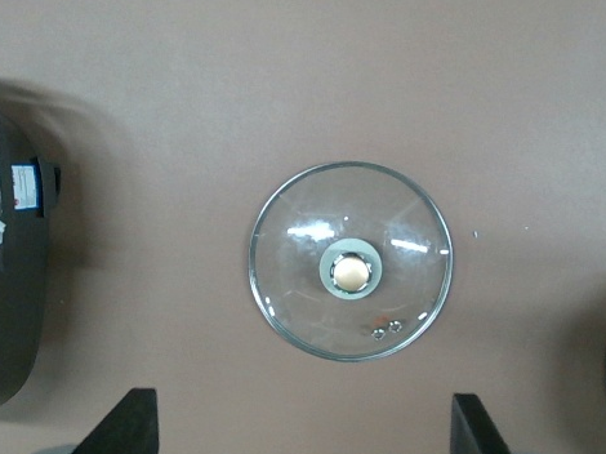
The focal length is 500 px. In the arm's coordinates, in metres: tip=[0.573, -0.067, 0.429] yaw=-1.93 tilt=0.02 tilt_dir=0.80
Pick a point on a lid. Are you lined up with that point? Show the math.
Lid: pixel (351, 250)
Where the gripper would land: (333, 260)
Error right in the image ≈ 0.019 m
Error up in the image ≈ 0.009 m
Image right, in the arm's axes = (cos(yaw), sin(yaw)) = (cos(-1.93), sin(-1.93)) = (-0.352, -0.936)
Image up, in the arm's axes = (-sin(yaw), cos(yaw)) = (0.936, -0.352)
Move = error right × image right + error up × image up = 0.019 × (-0.352, -0.936) + 0.009 × (0.936, -0.352) = (0.002, -0.021) m
New position = tip + move = (0.573, -0.067) + (0.002, -0.021) = (0.575, -0.088) m
Distance to move = √(0.002² + (-0.021)²) = 0.021 m
Lined up (within 0.02 m)? 0.021 ≥ 0.02, so no
